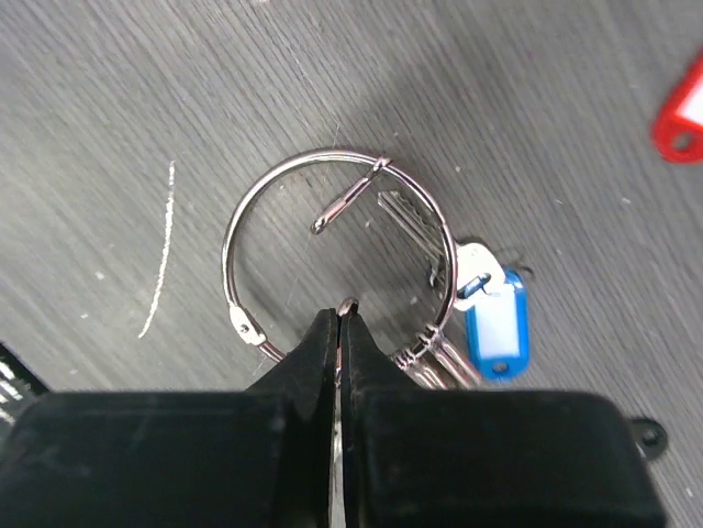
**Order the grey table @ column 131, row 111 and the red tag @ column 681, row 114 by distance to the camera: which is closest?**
The red tag is in front.

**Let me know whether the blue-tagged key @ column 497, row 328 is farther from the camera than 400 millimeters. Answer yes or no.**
No.

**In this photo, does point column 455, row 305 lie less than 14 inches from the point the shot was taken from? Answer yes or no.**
Yes.

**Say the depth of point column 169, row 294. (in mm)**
Close to 175 millimeters.

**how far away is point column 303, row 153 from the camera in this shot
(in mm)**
Somewhere near 146 millimeters.

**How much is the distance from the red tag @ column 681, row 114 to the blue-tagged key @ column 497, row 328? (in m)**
That's roughly 0.087 meters.

